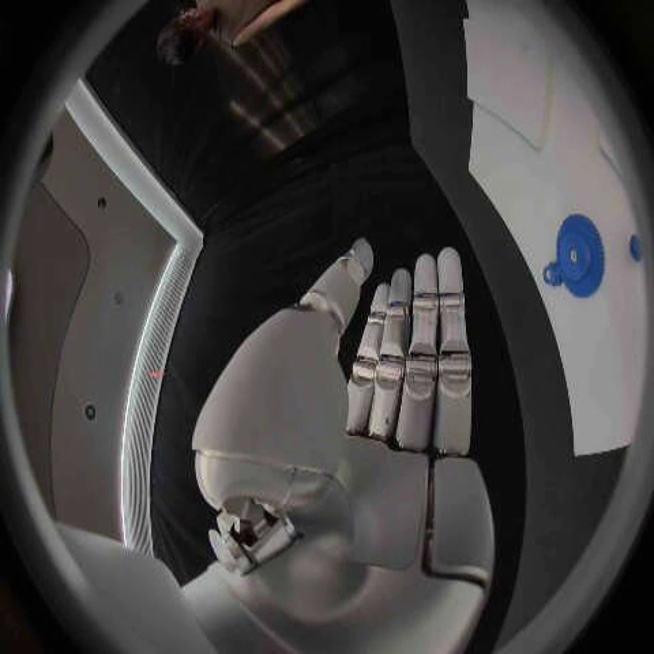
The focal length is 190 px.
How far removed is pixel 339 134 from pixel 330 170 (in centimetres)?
19.5

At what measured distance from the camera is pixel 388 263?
70.6 centimetres

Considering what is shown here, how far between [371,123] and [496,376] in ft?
3.785

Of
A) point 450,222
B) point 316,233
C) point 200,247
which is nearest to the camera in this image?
point 450,222

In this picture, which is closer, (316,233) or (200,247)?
(316,233)

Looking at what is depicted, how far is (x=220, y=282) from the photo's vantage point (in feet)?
3.733

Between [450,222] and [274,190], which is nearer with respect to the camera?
[450,222]

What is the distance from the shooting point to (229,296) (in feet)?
3.451

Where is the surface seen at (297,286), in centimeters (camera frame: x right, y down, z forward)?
(-14.9, -15.5, 85.2)

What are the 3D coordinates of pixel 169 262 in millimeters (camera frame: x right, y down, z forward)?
(-1336, -443, 1184)

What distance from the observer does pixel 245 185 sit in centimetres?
113.4

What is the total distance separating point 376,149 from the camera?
918mm

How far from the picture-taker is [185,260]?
1.317 meters

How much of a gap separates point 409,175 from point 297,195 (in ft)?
2.174

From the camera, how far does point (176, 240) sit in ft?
3.958

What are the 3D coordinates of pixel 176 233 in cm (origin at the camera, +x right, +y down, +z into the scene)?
(-129.6, -64.2, 118.8)

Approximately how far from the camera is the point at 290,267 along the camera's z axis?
35.45 inches

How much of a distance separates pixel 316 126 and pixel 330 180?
11.33 inches

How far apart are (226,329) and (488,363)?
3.937 ft

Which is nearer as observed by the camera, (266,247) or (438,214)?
(438,214)

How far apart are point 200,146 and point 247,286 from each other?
0.896 meters

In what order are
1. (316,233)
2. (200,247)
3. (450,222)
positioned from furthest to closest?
1. (200,247)
2. (316,233)
3. (450,222)

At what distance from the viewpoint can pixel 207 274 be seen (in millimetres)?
1248
